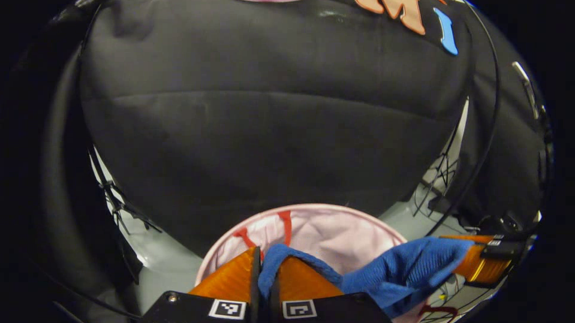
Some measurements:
**Question:** how far away is the spot at column 255, row 263 from the camera in this shot
(A) 57 millimetres
(B) 15 millimetres
(C) 30 millimetres
(D) 112 millimetres
**Answer:** (D) 112 millimetres

**Question:** how far away is the spot at column 368, row 46 from the camera in this shot
(A) 162 millimetres
(B) 254 millimetres
(C) 620 millimetres
(D) 397 millimetres
**Answer:** (D) 397 millimetres

**Question:** how far away is the spot at column 114, row 199 from the camera in this shot
(A) 397 millimetres
(B) 680 millimetres
**Answer:** (A) 397 millimetres

**Question:** how far away is the spot at column 330, row 74 from the camera in this shot
(A) 427 millimetres
(B) 197 millimetres
(C) 928 millimetres
**Answer:** (A) 427 millimetres

**Question:** how far away is the spot at column 166, row 272 from the camera in this shot
(A) 555 millimetres
(B) 855 millimetres
**Answer:** (A) 555 millimetres

**Question:** how far away is the spot at column 145, row 237 from the camera in this shot
(A) 651 millimetres
(B) 1009 millimetres
(C) 1564 millimetres
**Answer:** (A) 651 millimetres

**Question:** Compute the depth of the spot at column 307, row 186 in camera coordinates.
(A) 595 millimetres
(B) 1125 millimetres
**Answer:** (A) 595 millimetres

